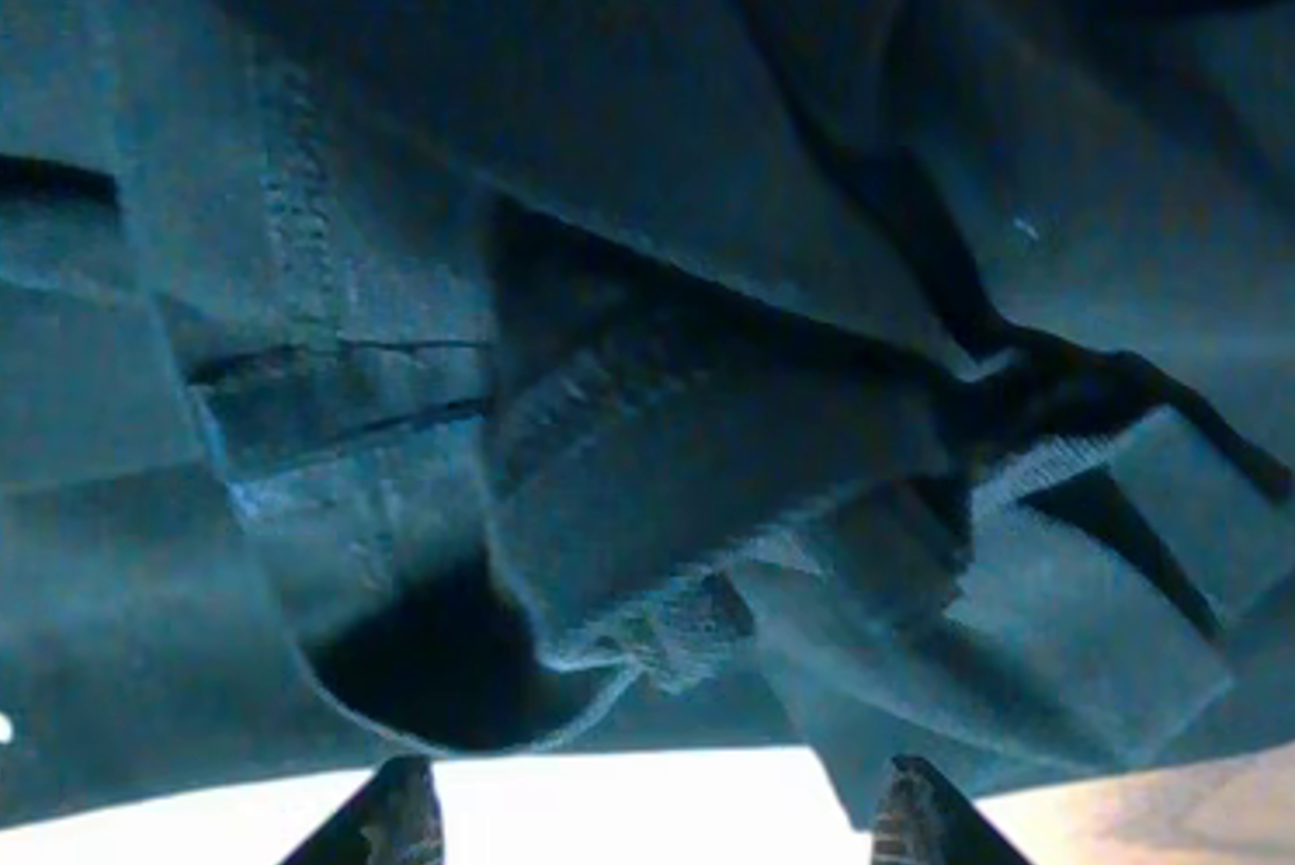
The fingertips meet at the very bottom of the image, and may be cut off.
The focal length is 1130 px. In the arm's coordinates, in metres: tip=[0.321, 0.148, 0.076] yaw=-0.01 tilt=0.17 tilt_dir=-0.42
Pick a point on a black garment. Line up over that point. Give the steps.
Black garment: pixel (543, 279)
Going straight down, the gripper lands at: (570, 385)
Gap right in the picture ≈ -0.005 m
Gap up in the picture ≈ 0.042 m
Picture right, in the arm's axes = (cos(yaw), sin(yaw)) = (cos(-0.01), sin(-0.01)) = (1.000, -0.010)
Picture up, in the arm's axes = (-sin(yaw), cos(yaw)) = (0.010, 1.000)
Move = gap right × picture right + gap up × picture up = -0.005 × (1.000, -0.010) + 0.042 × (0.010, 1.000) = (-0.005, 0.042) m
Goal = tip + move = (0.321, 0.148) + (-0.005, 0.042) = (0.316, 0.190) m
Length of the move = √((-0.005)² + 0.042²) = 0.042 m
Lined up to begin with (within 0.02 m)? 0.042 ≥ 0.02, so no
